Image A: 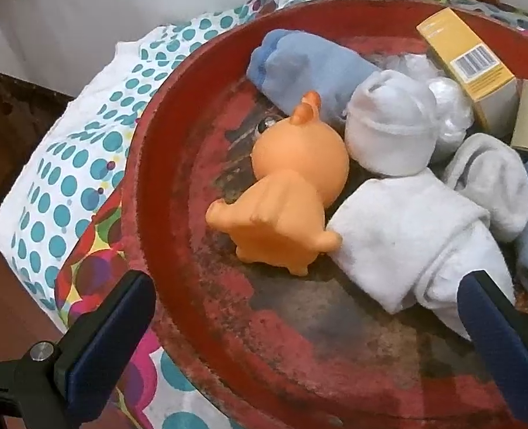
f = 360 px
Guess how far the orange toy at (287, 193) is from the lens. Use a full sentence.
Seen from the camera, the orange toy at (287, 193) lies at a depth of 14.4 centimeters.

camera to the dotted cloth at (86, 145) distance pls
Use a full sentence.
From the lens, the dotted cloth at (86, 145) is about 38.3 centimeters away.

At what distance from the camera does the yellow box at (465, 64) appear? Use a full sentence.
The yellow box at (465, 64) is at a depth of 17.3 centimeters.

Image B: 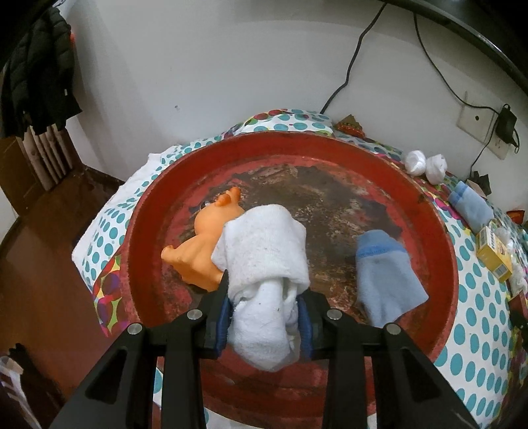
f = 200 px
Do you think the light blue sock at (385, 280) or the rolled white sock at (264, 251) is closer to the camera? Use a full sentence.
When the light blue sock at (385, 280) and the rolled white sock at (264, 251) are compared by distance to the camera, the closer is the rolled white sock.

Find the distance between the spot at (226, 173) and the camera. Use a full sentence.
In camera coordinates, the spot at (226, 173) has a depth of 26.3 centimeters.

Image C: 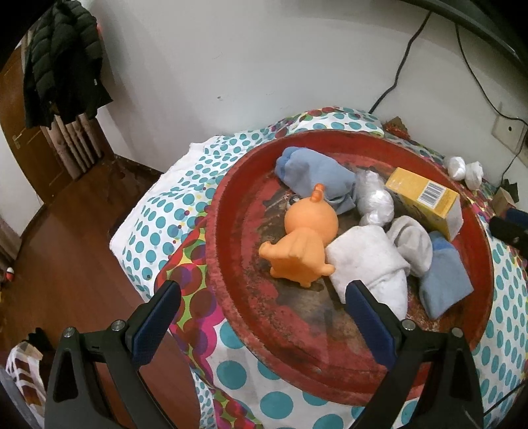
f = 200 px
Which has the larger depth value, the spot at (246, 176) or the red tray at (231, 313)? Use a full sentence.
Between the spot at (246, 176) and the red tray at (231, 313), the more distant from the lens is the spot at (246, 176).

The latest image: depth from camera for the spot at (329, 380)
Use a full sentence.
The spot at (329, 380) lies at roughly 10.9 centimeters from the camera.

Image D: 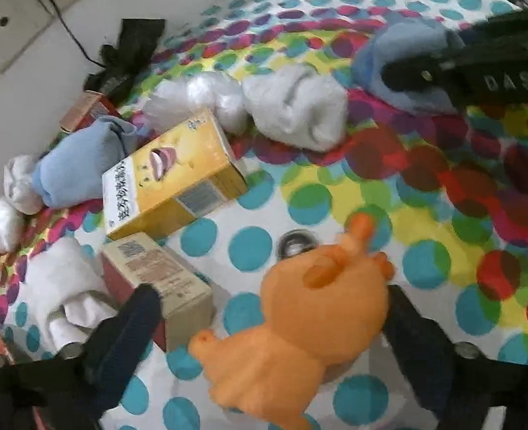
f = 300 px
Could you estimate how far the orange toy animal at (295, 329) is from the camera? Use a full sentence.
From the viewpoint of this photo, the orange toy animal at (295, 329) is 8.8 centimeters away.

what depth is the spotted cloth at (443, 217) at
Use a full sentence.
The range from the camera to the spotted cloth at (443, 217) is 13.0 centimeters.

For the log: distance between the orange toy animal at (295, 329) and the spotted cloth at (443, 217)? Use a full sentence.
A straight line from the orange toy animal at (295, 329) to the spotted cloth at (443, 217) would be 9.5 centimeters long.

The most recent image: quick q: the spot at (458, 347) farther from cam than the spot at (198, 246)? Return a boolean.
False

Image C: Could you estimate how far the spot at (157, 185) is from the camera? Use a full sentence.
The spot at (157, 185) sits 49.6 centimeters from the camera.

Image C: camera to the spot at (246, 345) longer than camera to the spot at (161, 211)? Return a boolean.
False

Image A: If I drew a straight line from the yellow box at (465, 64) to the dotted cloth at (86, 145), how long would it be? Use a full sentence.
Going straight from the yellow box at (465, 64) to the dotted cloth at (86, 145) covers 39.0 centimeters.

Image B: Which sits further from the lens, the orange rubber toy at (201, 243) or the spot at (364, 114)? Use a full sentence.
When the spot at (364, 114) and the orange rubber toy at (201, 243) are compared by camera distance, the farther is the spot at (364, 114).

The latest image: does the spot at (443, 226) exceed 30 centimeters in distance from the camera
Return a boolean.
False

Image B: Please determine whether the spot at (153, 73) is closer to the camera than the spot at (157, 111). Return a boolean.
True

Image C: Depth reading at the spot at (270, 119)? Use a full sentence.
The camera is separated from the spot at (270, 119) by 51.6 centimeters.

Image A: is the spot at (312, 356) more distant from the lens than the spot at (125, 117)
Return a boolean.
False

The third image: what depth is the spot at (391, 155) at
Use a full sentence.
The spot at (391, 155) sits 25.6 centimeters from the camera.

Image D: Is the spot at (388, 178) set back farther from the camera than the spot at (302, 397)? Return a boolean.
True

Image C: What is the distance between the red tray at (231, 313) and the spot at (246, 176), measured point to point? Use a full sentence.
The real-world distance between the red tray at (231, 313) and the spot at (246, 176) is approximately 15.6 centimeters.

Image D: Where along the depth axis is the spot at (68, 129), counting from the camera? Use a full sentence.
Along the camera's viewing axis, the spot at (68, 129) is 20.5 centimeters out.

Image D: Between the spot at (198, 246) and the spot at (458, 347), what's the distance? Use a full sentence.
The estimated distance from the spot at (458, 347) to the spot at (198, 246) is 13.8 centimeters.

